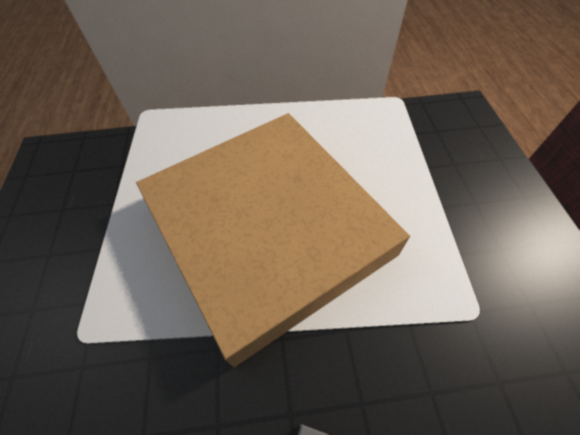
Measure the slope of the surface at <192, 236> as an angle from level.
approximately 0 degrees
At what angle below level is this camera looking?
approximately 58 degrees
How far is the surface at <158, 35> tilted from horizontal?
approximately 90 degrees
